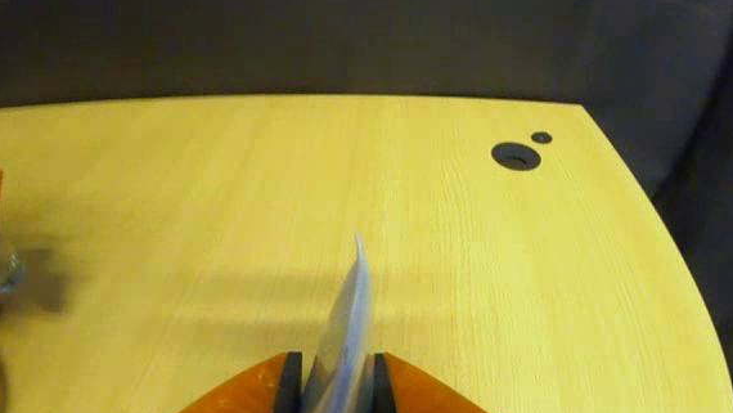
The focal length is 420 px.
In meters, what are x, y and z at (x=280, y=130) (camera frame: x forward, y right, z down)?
(0.472, -0.101, -0.101)

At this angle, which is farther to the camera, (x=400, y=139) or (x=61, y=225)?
(x=400, y=139)

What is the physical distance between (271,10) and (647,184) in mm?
710

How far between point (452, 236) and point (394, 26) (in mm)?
286

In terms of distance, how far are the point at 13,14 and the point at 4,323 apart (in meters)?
0.487

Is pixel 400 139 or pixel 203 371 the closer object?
pixel 203 371

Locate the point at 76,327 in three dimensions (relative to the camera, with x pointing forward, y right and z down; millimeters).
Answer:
(263, -233, 118)

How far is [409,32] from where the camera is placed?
45.2cm

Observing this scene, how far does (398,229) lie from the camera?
1.180 ft

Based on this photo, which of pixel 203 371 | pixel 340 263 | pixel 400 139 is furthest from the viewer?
pixel 400 139

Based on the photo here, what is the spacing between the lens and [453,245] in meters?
0.347

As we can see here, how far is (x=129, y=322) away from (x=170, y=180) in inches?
7.41

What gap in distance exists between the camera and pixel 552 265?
328 mm

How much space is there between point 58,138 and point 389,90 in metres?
0.483

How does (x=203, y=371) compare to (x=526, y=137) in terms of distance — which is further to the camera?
(x=526, y=137)

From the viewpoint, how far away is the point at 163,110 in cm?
51.4

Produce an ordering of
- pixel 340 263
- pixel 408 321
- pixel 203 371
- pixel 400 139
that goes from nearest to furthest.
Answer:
1. pixel 203 371
2. pixel 408 321
3. pixel 340 263
4. pixel 400 139

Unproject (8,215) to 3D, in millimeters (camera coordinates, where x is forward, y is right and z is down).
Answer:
(350, -419, 21)

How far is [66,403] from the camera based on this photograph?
0.211 m

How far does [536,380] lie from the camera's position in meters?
0.249

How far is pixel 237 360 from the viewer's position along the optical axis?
260 millimetres

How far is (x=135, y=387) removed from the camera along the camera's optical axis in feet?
0.766

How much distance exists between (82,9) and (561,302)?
2.148 ft
